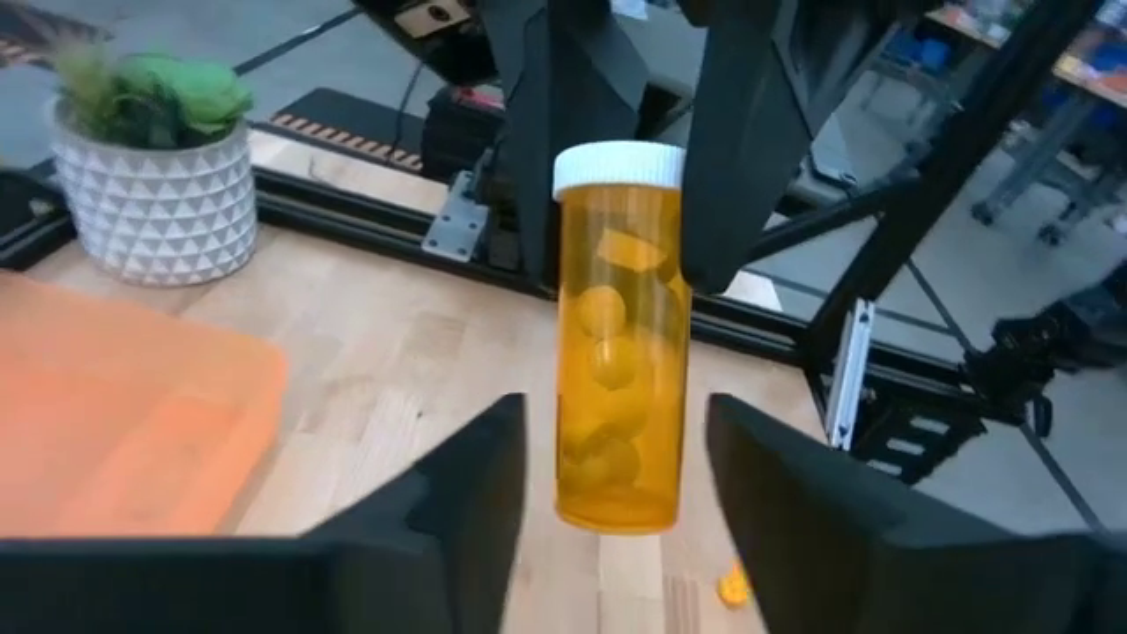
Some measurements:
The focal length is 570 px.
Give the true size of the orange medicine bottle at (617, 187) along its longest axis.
approx. 6.2 cm
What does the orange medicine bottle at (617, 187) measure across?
approx. 2.1 cm
